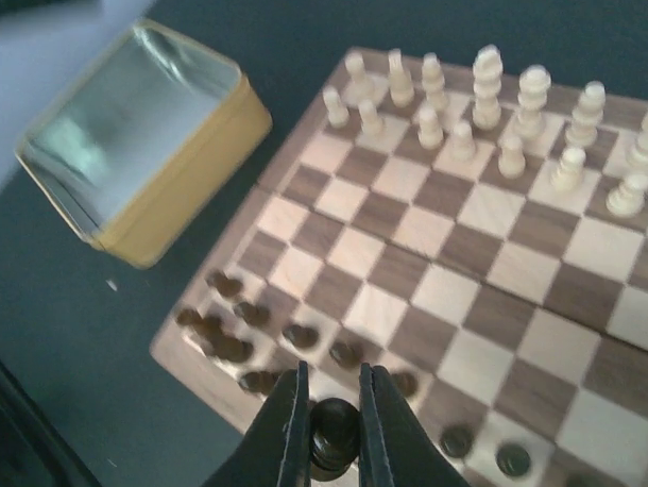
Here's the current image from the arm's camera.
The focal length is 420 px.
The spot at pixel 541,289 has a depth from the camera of 8.7 inches.
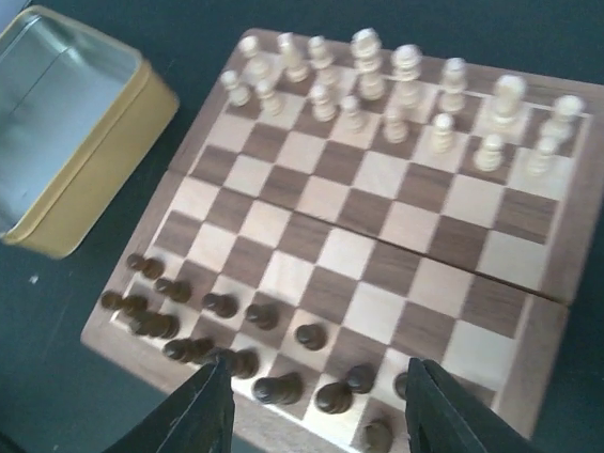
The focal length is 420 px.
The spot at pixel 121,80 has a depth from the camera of 16.4 inches.
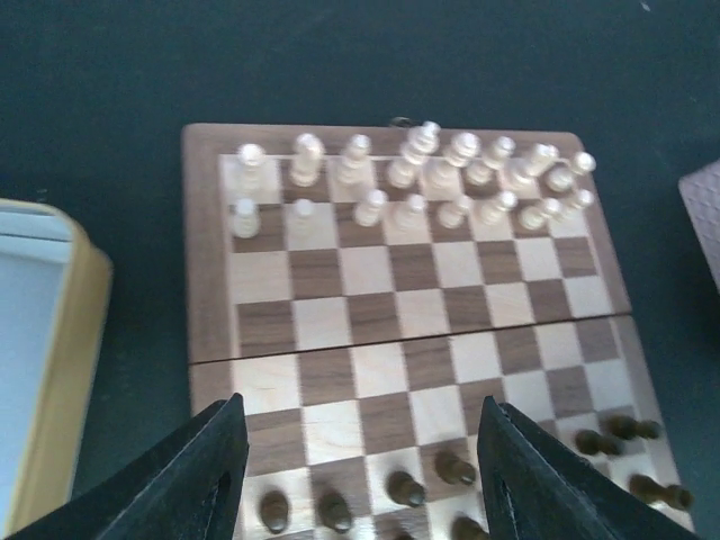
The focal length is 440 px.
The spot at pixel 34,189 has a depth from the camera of 10.0 inches.
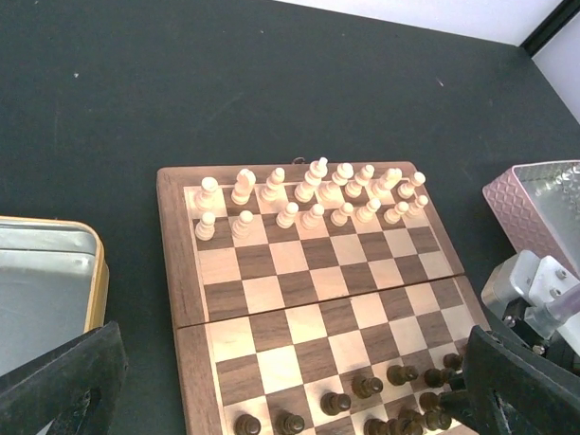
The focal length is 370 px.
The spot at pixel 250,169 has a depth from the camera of 14.3 inches.
